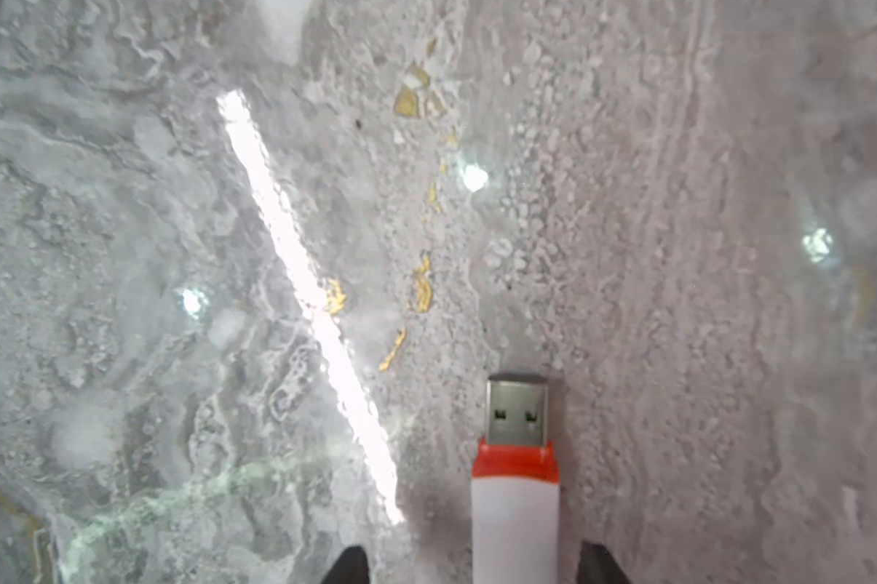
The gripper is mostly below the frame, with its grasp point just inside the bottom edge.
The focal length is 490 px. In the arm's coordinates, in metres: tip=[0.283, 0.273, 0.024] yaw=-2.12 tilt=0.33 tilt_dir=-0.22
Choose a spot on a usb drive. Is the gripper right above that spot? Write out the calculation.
Usb drive: pixel (513, 550)
Where the gripper would land: (473, 563)
Gap right in the picture ≈ 0.008 m
Gap up in the picture ≈ 0.004 m
Picture right, in the arm's axes = (cos(yaw), sin(yaw)) = (cos(-2.12), sin(-2.12)) = (-0.522, -0.853)
Picture up, in the arm's axes = (-sin(yaw), cos(yaw)) = (0.853, -0.522)
Move = gap right × picture right + gap up × picture up = 0.008 × (-0.522, -0.853) + 0.004 × (0.853, -0.522) = (-0.001, -0.009) m
Target = tip + move = (0.283, 0.273) + (-0.001, -0.009) = (0.282, 0.264) m
Distance to move = √((-0.001)² + (-0.009)²) = 0.009 m
Lined up (within 0.02 m)? 0.009 < 0.02, so yes
